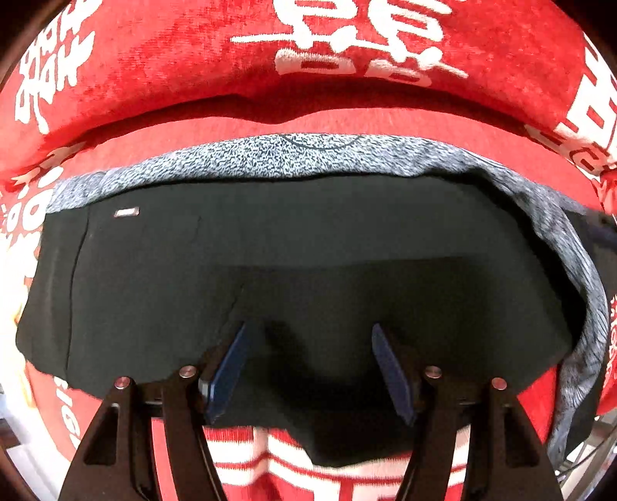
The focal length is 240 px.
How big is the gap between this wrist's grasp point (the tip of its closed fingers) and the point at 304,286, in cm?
2.2

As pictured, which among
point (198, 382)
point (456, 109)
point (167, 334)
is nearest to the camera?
point (198, 382)

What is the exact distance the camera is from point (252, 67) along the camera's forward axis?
133mm

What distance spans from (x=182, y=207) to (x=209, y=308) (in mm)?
79

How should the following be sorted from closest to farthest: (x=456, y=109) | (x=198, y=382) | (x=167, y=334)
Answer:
(x=198, y=382), (x=167, y=334), (x=456, y=109)

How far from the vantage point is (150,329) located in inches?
5.32

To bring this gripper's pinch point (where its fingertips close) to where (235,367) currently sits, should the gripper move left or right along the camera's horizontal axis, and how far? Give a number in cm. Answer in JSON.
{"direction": "left", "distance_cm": 3.3}

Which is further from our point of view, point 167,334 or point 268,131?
point 268,131

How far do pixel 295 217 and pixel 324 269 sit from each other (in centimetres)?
3.9

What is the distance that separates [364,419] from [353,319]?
0.208ft

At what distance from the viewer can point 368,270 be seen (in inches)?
5.70

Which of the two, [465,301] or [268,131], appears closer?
[465,301]

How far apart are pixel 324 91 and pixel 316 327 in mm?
185

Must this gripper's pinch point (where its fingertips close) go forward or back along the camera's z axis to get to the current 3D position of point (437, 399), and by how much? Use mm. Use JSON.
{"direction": "back", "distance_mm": 71}

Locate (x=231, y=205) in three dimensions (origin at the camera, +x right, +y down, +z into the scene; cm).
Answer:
(-5.6, -3.7, 15.8)

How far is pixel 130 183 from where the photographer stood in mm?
147

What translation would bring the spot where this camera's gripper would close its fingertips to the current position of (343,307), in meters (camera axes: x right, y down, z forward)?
(0.019, -0.006, 0.008)

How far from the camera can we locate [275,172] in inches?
6.21

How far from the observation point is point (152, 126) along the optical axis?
18.1 centimetres

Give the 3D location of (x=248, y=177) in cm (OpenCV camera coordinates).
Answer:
(-4.5, -5.8, 15.9)

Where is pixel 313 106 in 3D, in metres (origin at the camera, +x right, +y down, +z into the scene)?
(0.003, -0.135, 0.181)

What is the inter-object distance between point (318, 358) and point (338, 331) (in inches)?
0.78

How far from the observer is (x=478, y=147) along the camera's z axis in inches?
6.93

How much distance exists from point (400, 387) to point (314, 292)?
77 mm

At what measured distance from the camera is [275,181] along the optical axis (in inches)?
6.39

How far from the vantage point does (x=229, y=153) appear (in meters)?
0.155

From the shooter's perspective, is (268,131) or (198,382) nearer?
(198,382)
